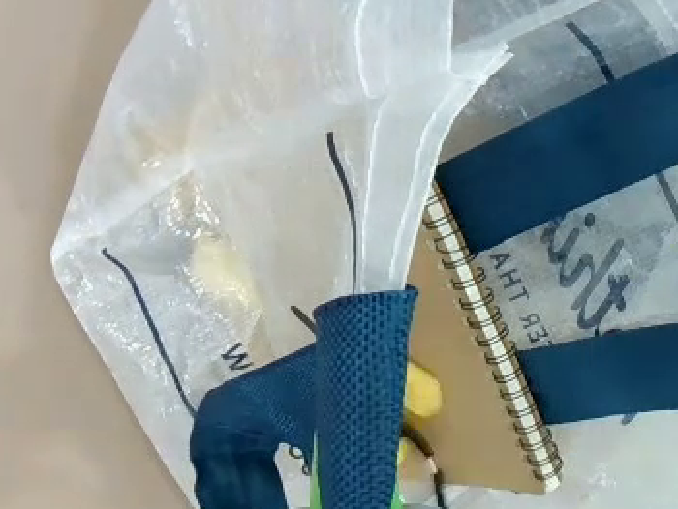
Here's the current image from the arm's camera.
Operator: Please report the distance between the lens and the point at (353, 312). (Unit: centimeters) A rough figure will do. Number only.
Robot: 12
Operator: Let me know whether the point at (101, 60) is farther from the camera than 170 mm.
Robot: Yes.
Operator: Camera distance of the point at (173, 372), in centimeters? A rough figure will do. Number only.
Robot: 31
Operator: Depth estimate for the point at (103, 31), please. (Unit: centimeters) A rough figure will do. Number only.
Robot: 33
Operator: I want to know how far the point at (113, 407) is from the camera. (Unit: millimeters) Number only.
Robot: 326
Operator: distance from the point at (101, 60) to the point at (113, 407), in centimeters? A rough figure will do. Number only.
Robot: 17
